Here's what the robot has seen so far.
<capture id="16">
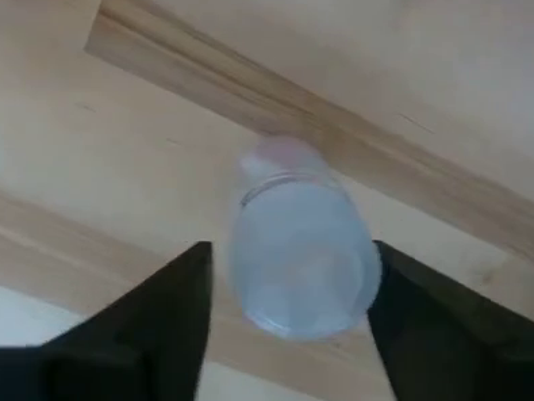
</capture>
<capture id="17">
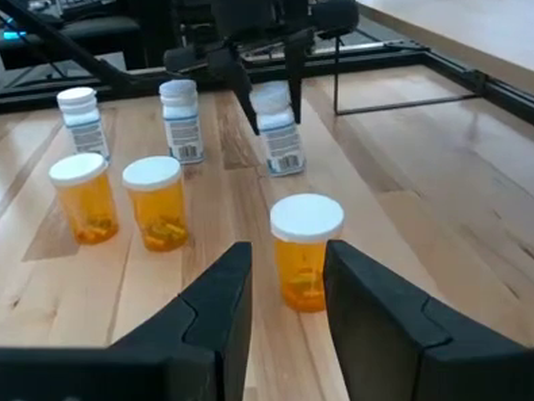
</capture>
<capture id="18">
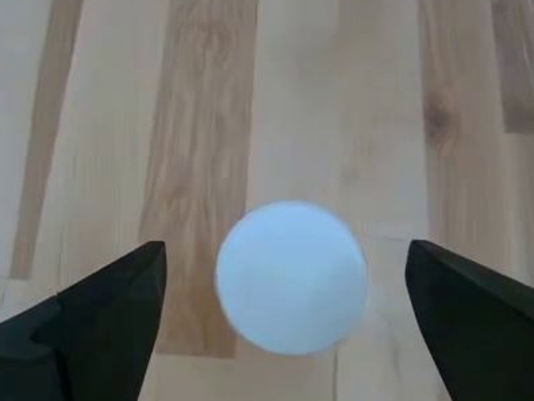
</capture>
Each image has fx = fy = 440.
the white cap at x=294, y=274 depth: 132 millimetres
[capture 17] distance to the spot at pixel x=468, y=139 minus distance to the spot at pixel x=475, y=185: 82 millimetres
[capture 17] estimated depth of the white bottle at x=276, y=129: 425 millimetres
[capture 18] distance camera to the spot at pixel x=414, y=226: 212 millimetres
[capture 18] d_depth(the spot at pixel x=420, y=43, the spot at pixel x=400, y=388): 45 millimetres
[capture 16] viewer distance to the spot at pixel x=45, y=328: 169 millimetres
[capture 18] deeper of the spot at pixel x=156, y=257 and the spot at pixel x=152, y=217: The spot at pixel x=152, y=217
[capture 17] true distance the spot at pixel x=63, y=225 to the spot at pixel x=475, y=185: 380 millimetres
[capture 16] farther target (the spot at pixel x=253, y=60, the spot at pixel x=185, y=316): The spot at pixel x=253, y=60
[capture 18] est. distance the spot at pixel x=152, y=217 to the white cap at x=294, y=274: 90 millimetres
